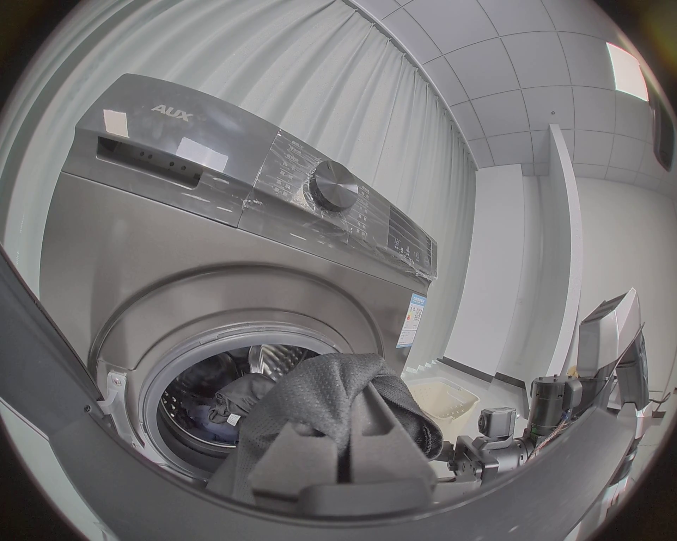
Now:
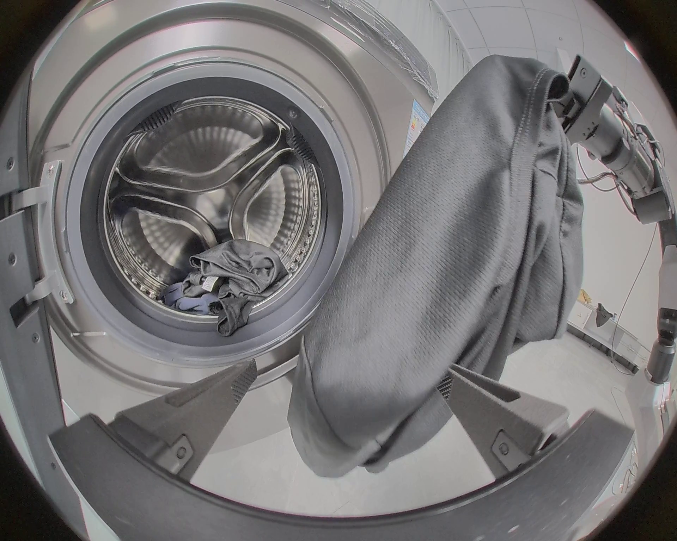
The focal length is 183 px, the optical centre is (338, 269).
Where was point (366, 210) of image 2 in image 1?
hidden
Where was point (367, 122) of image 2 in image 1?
[370, 334]
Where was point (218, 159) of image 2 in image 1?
hidden
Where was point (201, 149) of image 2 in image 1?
hidden
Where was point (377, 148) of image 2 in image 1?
[376, 348]
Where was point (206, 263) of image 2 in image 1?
[231, 402]
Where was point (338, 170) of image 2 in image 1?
hidden
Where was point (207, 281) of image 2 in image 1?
[232, 418]
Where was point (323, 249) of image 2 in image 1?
hidden
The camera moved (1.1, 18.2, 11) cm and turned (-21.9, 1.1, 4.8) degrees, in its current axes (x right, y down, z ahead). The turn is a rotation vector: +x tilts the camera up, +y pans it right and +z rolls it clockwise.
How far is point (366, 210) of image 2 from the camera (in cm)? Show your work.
Match in image 1: hidden, so can't triangulate
Depth by eye: about 26.1 cm
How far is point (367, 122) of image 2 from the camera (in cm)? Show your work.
Match in image 1: (370, 334)
Lens distortion: too large to triangulate
Depth by eye: about 20.0 cm
